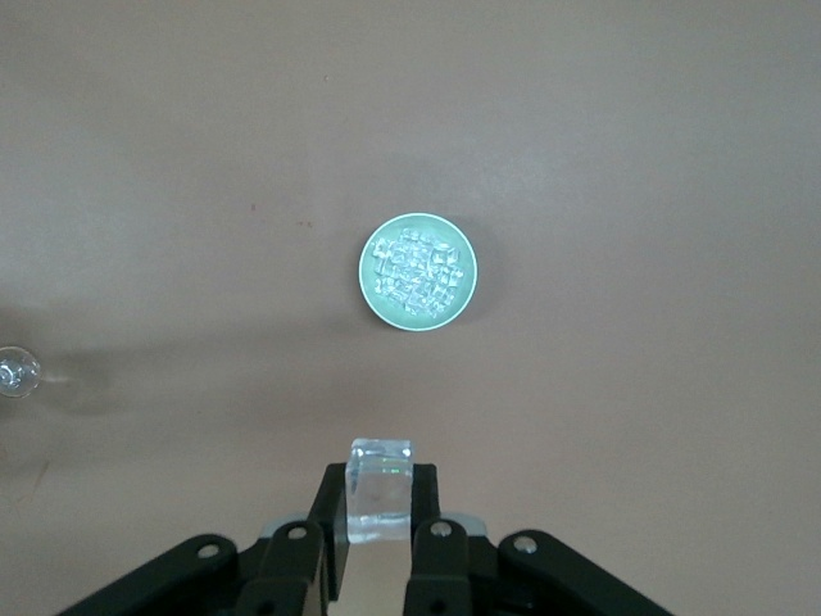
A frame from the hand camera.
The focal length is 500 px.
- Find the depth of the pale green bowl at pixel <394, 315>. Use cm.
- 59.2 cm
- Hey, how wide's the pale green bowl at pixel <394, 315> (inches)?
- 5.3 in
